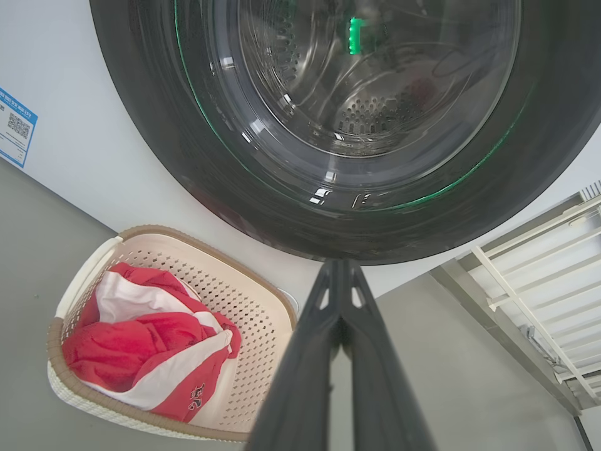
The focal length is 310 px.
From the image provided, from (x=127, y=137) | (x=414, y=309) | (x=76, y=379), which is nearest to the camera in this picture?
(x=76, y=379)

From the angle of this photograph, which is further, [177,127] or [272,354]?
[272,354]

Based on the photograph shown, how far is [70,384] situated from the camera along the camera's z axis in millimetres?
289

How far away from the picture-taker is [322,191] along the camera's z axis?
39.4 centimetres

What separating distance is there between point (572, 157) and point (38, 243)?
68.0 centimetres

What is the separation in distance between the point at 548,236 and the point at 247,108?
5.003ft

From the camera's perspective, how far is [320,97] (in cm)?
38.4

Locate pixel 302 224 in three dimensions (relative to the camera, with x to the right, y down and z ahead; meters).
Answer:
(0.003, -0.001, 0.403)

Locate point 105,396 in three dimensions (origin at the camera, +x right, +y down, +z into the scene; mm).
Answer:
(-179, 158, 301)

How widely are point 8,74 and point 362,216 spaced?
0.459 meters

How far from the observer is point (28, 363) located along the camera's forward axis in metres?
0.383

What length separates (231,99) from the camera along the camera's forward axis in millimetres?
359

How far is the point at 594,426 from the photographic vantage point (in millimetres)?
1698

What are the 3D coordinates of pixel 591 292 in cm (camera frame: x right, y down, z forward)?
(150.2, 35.2, 137.7)

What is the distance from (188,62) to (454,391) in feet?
4.117

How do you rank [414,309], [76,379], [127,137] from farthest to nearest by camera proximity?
[414,309]
[127,137]
[76,379]

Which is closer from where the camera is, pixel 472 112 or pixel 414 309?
pixel 472 112

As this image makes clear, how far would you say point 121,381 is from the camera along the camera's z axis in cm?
32.8

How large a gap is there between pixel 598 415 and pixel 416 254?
2.538 m

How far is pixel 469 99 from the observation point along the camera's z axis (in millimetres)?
310

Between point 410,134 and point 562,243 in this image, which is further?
point 562,243

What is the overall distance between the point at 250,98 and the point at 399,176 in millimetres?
208

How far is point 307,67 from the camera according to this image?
14.48 inches
